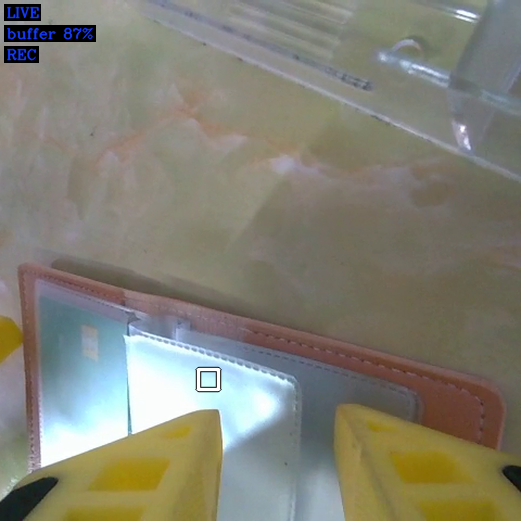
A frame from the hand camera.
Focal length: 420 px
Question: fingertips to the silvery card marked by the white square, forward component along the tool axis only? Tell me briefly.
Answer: Roughly 0.021m.

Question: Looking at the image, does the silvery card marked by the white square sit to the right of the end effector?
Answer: No

